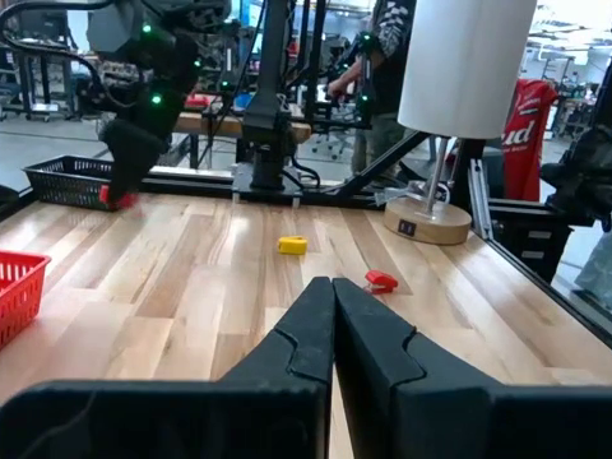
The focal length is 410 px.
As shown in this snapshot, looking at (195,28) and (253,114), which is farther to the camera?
(253,114)

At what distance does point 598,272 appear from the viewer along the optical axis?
207.7cm

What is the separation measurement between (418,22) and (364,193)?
0.303 meters

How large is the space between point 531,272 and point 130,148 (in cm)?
54.7

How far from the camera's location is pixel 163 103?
0.468m

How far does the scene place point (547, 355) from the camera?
0.410 meters

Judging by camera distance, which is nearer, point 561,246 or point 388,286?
point 388,286

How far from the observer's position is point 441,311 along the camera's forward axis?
46.9 cm

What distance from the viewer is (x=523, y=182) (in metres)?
1.409

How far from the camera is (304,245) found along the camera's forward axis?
1.858 feet

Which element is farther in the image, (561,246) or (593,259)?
(593,259)

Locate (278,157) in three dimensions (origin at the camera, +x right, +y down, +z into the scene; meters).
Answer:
(-0.049, -0.127, 0.729)

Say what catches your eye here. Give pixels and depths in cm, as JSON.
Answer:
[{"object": "black basket", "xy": [77, 180], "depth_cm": 61.4}]

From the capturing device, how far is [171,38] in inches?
17.66

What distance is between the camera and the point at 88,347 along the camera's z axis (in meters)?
0.345

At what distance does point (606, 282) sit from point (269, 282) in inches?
85.19

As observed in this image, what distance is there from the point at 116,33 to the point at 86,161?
1.191 feet

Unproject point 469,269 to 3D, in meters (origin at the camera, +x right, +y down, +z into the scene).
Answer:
(0.227, 0.056, 0.578)
